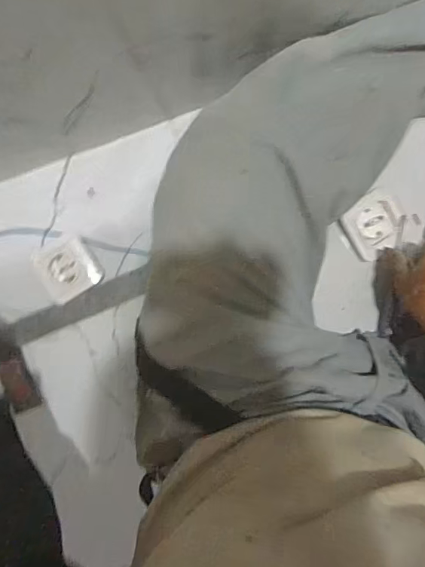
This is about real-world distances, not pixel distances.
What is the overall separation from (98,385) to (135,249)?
205mm

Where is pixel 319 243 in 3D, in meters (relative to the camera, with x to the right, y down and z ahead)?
(0.121, -0.046, 0.499)

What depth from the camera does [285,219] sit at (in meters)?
0.441

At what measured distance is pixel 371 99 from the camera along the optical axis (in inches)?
17.76

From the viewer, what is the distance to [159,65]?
469 mm

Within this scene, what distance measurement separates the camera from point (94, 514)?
0.625m

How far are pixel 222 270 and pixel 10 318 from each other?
387 millimetres

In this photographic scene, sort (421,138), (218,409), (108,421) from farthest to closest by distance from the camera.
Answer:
1. (108,421)
2. (421,138)
3. (218,409)

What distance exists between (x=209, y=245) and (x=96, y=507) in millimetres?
449

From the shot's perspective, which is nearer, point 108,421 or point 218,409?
point 218,409

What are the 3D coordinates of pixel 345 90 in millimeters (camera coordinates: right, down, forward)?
(134, -194, 443)

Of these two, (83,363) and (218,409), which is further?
(83,363)

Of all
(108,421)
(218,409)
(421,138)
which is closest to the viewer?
(218,409)

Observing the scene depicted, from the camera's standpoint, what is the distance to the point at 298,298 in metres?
0.478

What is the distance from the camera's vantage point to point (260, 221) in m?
0.423

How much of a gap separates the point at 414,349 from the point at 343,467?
0.812ft

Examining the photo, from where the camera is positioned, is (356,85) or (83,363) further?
(83,363)

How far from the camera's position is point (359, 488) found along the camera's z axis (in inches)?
12.84

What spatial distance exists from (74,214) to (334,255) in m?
0.372

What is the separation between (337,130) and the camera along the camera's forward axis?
1.490 ft

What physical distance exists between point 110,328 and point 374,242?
0.383 metres

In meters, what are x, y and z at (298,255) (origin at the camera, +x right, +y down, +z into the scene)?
(0.091, -0.030, 0.466)

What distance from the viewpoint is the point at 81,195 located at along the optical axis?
0.636 metres
